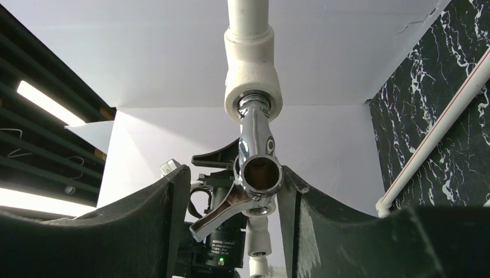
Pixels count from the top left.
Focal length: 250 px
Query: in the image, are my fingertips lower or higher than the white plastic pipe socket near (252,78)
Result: lower
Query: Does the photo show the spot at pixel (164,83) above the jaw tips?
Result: yes
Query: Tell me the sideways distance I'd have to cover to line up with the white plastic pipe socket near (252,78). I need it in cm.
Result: 1.3 cm right
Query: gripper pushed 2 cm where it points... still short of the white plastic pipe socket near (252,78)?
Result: yes
